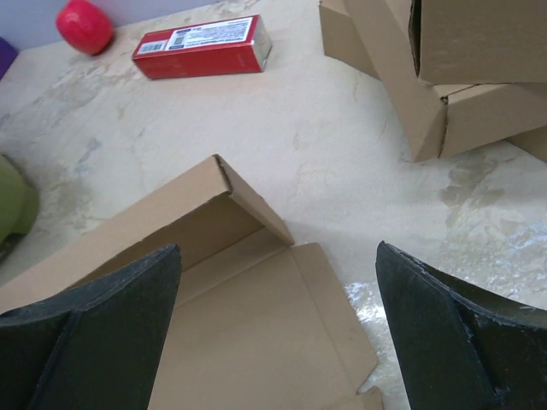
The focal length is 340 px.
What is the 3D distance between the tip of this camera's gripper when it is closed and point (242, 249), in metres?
0.181

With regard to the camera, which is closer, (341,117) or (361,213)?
(361,213)

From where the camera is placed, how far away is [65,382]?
0.070m

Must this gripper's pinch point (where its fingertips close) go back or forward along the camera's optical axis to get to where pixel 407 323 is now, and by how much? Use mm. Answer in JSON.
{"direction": "back", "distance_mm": 38}

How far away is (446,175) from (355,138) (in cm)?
9.2

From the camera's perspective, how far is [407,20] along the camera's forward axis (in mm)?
210

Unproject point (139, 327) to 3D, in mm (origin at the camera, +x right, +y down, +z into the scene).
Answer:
(-44, 37, 105)

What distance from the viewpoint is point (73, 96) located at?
0.535 m

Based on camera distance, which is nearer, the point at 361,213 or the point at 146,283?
the point at 146,283

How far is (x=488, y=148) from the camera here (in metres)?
0.286

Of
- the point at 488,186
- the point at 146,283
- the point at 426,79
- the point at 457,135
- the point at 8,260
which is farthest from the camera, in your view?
the point at 8,260

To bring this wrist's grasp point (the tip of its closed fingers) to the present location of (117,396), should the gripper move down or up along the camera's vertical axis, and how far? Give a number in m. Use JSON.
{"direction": "down", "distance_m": 0.034}

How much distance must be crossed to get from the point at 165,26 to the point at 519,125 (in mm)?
516

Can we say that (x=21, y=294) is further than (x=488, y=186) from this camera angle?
No

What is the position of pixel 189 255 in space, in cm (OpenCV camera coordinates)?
(-8.1, 4.0, 29.7)

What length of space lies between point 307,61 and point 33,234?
0.414m

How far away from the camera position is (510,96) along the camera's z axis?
181 millimetres

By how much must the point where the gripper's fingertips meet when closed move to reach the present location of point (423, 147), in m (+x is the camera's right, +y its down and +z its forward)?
(0.094, -0.059, 0.068)

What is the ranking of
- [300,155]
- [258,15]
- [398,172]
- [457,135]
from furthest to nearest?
1. [258,15]
2. [300,155]
3. [398,172]
4. [457,135]

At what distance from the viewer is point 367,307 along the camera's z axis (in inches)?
10.61

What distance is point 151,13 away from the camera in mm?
543

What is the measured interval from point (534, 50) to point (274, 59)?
1.018 ft

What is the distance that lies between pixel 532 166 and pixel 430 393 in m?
0.252

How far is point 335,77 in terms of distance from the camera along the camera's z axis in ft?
1.220

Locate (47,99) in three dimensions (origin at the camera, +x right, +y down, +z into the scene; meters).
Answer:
(-0.391, -0.186, 0.557)

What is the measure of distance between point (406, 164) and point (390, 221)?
0.057 m

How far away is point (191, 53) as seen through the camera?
1.351 ft
